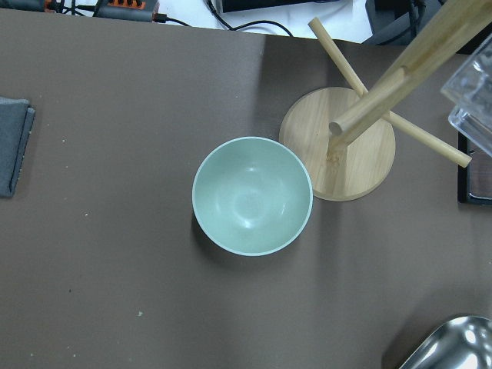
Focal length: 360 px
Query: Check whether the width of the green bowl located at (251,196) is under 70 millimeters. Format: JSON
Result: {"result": false}
